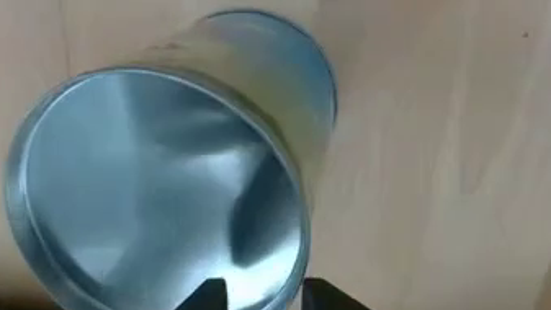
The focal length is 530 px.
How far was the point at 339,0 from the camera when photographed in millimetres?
182

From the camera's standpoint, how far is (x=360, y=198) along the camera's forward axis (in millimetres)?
206

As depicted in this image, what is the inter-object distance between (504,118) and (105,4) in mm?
144

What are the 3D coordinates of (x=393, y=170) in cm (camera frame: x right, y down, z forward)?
(4.2, 0.6, 20.0)

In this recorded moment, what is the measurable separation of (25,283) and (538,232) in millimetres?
223

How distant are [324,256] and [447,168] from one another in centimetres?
5.8

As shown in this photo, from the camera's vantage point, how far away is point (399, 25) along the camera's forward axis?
7.17 inches

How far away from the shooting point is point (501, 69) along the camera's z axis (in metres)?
0.183

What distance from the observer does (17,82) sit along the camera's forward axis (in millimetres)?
205

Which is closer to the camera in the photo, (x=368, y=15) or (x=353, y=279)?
(x=368, y=15)

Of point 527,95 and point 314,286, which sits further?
point 527,95

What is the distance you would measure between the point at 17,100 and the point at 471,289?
0.197 metres

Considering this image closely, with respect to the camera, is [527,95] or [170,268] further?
[527,95]

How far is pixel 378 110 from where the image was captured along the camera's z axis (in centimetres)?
19.3

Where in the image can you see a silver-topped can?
[159,209]

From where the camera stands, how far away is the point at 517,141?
19.1 centimetres

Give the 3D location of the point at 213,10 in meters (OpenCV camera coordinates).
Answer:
(-0.022, -0.050, 0.187)

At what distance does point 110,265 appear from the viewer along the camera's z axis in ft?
0.415
